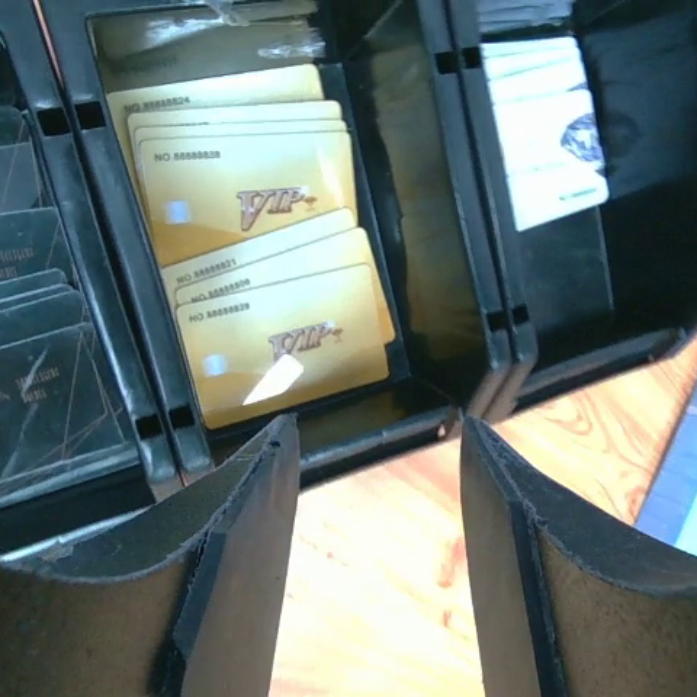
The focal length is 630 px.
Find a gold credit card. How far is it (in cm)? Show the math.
Location: (280, 340)
Opposite edges: (273, 286), (300, 403)
Size in pixels = sqrt((300 - 273)^2 + (403 - 286)^2) = 120 px
True size ≈ 5.3 cm
Distance = focal length * true size / size in pixels = 630 * 5.3 / 120 = 27.8 cm
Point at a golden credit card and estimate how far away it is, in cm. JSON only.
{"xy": [336, 253], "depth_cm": 27.4}
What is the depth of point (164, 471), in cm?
18.9
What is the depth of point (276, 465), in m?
0.112
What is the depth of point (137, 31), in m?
0.219
